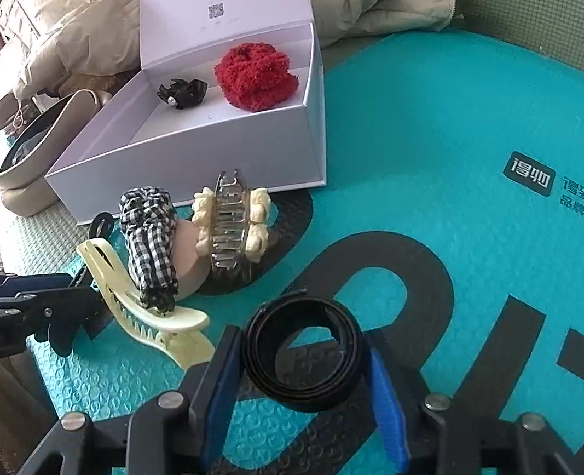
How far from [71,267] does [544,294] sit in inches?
12.85

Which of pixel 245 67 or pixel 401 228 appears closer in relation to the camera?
pixel 401 228

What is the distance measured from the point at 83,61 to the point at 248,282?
0.411 meters

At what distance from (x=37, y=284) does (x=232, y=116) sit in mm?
232

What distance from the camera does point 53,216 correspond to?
29.3 centimetres

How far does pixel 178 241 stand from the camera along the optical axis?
183mm

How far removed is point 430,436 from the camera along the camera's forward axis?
6.3 centimetres

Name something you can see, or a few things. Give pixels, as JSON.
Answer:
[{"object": "black ring", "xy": [304, 354]}]

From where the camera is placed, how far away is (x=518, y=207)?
0.598ft

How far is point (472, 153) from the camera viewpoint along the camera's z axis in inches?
8.73

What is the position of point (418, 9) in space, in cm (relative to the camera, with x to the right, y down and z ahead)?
(17.7, -32.7, 37.4)

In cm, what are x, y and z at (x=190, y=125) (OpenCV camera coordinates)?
(-10.6, -11.7, 32.7)

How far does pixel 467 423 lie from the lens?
62mm

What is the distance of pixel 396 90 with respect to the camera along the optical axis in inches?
11.70

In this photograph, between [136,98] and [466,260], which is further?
[136,98]

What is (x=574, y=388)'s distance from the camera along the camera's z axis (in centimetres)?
10.7

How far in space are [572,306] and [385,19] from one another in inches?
17.33

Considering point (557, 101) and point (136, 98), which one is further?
point (136, 98)
